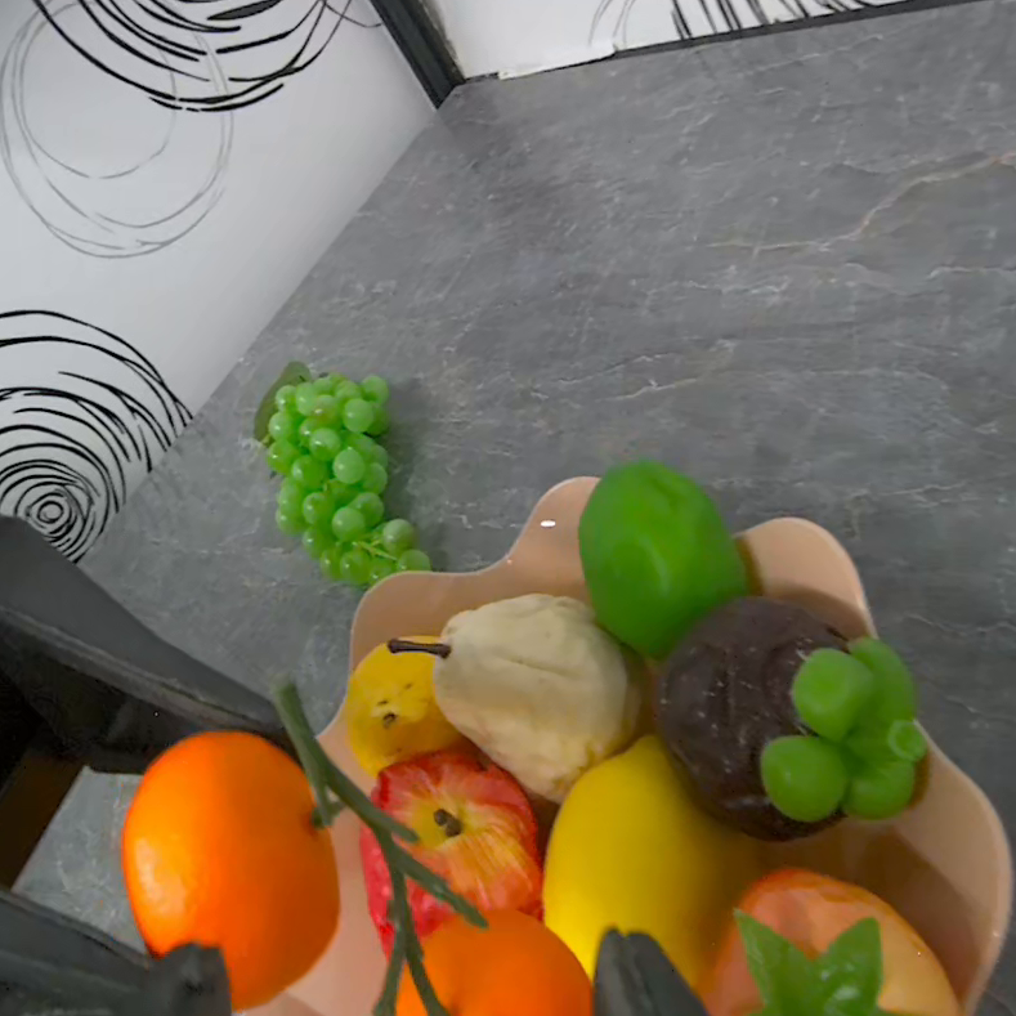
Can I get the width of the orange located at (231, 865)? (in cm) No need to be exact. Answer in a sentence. Edge to edge, the orange located at (231, 865) spans 3 centimeters.
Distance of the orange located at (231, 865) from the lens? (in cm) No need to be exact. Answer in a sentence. The camera is separated from the orange located at (231, 865) by 14 centimeters.
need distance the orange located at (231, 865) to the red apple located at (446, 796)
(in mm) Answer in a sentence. Going straight from the orange located at (231, 865) to the red apple located at (446, 796) covers 163 millimeters.
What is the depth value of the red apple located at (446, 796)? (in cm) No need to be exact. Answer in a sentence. The estimated depth of the red apple located at (446, 796) from the camera is 29 centimeters.
